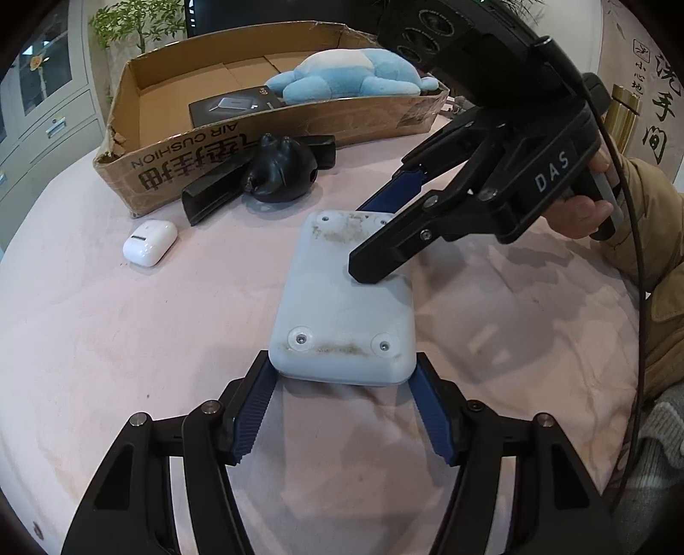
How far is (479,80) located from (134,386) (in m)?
0.241

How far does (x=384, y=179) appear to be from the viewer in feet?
0.775

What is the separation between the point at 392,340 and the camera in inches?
4.28

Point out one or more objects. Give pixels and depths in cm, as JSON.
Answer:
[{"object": "white plastic case", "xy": [342, 295], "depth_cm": 12.2}, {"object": "cardboard box", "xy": [180, 167], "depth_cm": 17.8}, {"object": "pink tablecloth", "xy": [128, 342], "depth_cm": 12.5}]

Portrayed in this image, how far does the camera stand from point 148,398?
0.347ft

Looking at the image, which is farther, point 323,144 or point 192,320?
point 323,144

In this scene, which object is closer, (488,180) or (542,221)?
(488,180)

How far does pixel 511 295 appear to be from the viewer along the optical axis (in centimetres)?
15.5

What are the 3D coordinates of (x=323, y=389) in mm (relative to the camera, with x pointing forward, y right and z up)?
(119, -9, -52)

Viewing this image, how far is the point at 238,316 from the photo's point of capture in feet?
0.465

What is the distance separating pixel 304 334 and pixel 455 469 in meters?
0.099

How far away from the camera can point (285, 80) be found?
0.251 meters

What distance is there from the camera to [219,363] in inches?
4.88

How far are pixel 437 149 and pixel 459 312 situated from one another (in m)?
0.103

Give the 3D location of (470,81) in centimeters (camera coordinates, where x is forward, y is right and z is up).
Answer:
(8.8, 6.3, 9.8)

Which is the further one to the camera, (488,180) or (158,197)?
(158,197)

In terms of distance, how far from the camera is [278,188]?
18.0 centimetres

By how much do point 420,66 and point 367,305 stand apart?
0.449 ft
